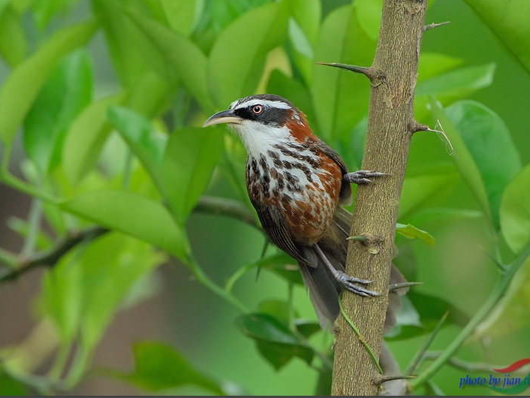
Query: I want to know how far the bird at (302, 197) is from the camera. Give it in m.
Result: 0.580 m.
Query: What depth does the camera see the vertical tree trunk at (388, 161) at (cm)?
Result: 50.2 cm.
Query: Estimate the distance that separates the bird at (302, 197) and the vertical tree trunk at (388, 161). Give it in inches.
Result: 3.6 in.
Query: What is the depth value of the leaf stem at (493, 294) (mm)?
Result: 599 mm.
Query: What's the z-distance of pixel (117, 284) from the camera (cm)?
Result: 80.2 cm.
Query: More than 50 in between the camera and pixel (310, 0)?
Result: No.
